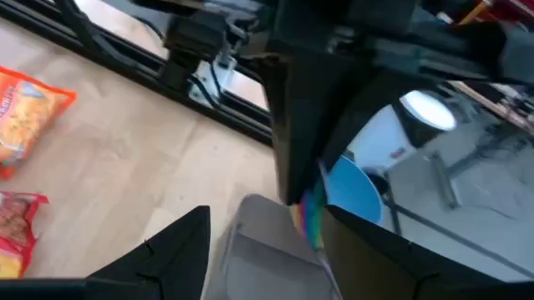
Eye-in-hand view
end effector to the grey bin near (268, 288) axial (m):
0.208
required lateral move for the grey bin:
right
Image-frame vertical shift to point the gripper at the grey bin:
down
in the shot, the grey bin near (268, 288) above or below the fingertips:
below
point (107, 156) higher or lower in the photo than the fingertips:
higher
